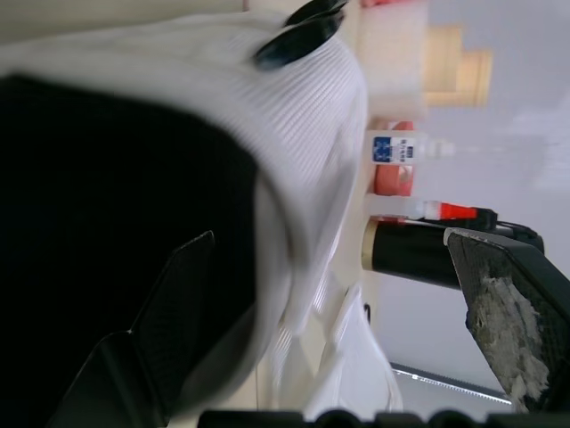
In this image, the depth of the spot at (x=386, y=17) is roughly 276 millimeters.
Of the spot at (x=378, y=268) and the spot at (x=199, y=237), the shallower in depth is the spot at (x=199, y=237).
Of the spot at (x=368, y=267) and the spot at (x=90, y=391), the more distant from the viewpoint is the spot at (x=368, y=267).
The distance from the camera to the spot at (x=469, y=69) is 310 millimeters.
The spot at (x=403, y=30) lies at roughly 277 millimeters from the camera.
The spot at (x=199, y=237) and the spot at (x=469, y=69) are 321 millimeters apart.
